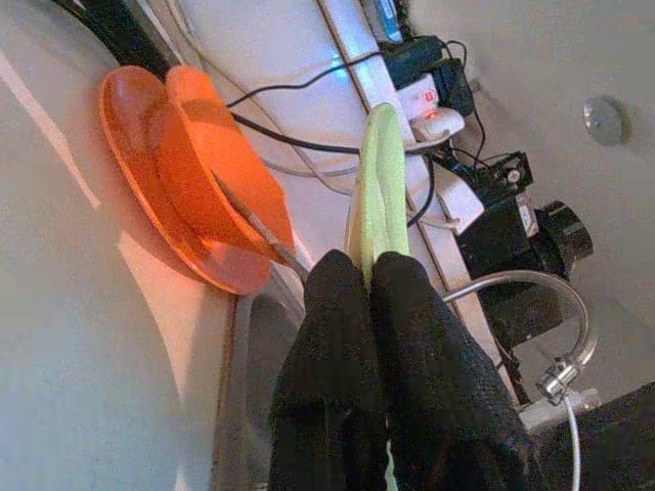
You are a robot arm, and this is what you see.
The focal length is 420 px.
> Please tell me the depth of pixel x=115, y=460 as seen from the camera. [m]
0.159 m
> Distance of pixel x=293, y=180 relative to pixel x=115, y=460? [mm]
427 mm
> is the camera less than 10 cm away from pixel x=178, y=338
nope
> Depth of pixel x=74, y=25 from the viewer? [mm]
303 mm
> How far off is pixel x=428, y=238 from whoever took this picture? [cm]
57.6 cm
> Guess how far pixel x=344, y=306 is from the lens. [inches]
2.8 in
